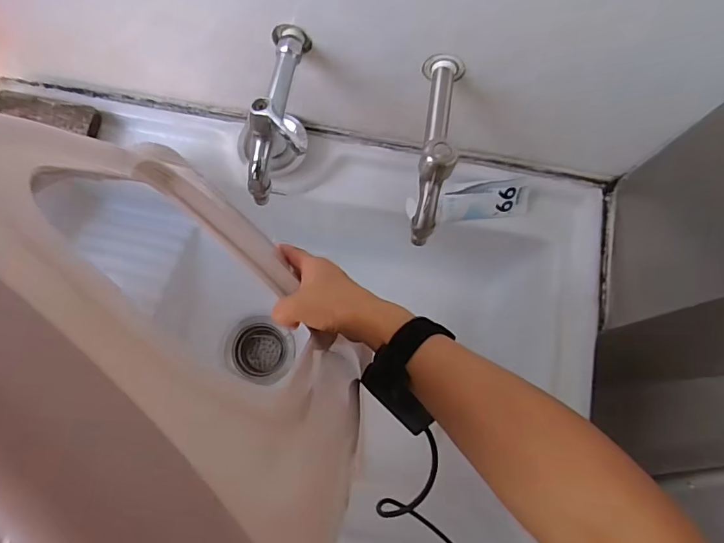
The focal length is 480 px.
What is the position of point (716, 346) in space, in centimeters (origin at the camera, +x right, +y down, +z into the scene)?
(45.7, 9.7, 66.5)

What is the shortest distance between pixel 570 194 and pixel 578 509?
18.15 inches

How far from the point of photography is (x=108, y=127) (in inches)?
24.00

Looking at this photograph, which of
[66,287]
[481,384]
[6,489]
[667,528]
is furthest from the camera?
[481,384]

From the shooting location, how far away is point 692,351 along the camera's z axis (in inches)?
27.53

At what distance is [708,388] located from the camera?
2.236ft

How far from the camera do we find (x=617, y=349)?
0.82 metres

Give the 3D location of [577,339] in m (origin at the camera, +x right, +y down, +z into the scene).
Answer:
(0.253, 0.081, 0.592)

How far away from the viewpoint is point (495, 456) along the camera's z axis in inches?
11.93

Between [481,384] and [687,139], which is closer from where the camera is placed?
[481,384]

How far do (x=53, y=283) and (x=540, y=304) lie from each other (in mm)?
584

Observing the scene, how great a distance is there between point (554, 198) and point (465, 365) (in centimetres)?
39.3

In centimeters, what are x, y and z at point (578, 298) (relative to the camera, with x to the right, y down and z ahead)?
(25.9, 3.2, 60.2)

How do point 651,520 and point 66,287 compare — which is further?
point 651,520

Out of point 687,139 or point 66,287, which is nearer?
point 66,287

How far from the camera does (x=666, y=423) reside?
73.4 cm

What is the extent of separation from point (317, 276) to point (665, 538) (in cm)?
28.5

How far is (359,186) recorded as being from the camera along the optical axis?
0.64 metres

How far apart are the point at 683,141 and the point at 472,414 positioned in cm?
41.2

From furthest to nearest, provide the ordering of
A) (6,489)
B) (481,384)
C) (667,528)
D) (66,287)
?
(481,384)
(667,528)
(66,287)
(6,489)

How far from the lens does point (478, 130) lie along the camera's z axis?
61.0cm

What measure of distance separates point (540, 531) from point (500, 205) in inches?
16.20

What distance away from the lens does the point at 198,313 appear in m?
0.74
